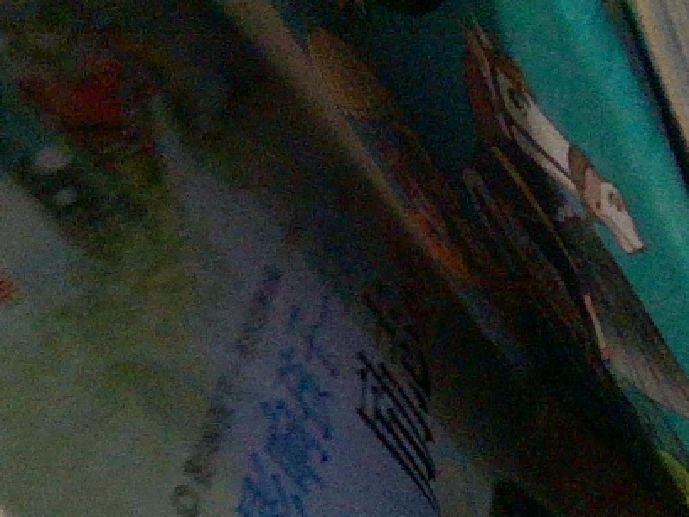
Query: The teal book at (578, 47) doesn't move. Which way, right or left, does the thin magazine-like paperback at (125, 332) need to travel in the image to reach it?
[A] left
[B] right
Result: B
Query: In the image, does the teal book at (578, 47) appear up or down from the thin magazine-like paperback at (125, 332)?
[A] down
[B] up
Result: B
